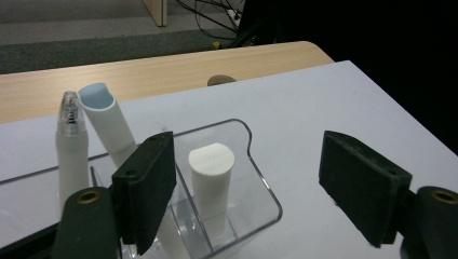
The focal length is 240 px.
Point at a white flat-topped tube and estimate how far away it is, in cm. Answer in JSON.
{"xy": [102, 110], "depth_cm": 8.9}
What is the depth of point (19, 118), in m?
0.246
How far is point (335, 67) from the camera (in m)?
0.398
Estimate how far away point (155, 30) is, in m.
1.502
